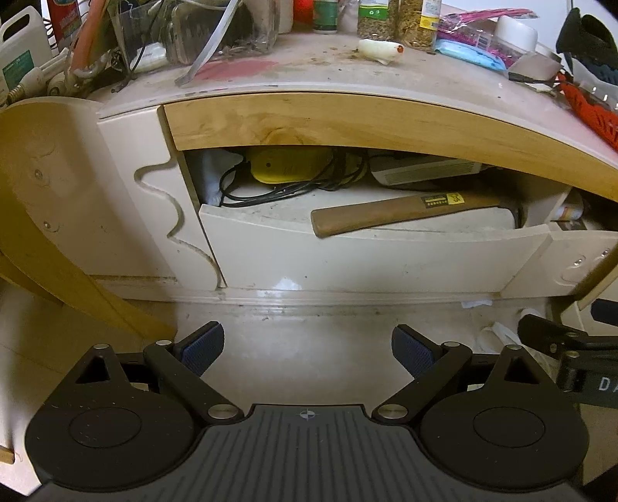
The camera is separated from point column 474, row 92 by 21 cm.
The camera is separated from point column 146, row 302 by 50 cm.
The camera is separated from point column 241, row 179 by 38 cm.
